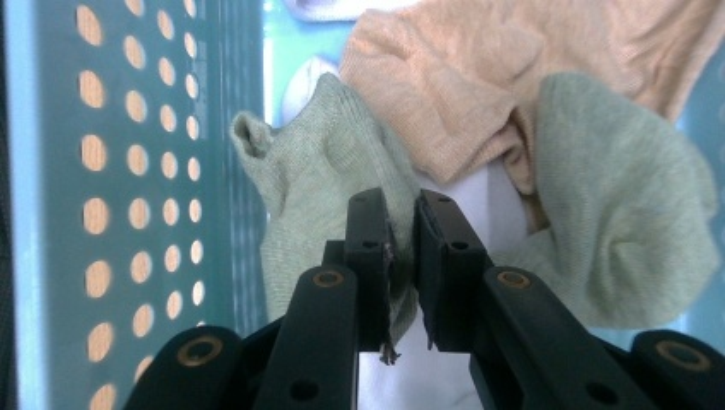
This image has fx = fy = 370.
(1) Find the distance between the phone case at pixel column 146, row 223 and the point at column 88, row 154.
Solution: I can't see the phone case here.
(2) Checking: how far is the green sock at pixel column 342, row 163 from my camera right now?
Solution: 4.0 inches
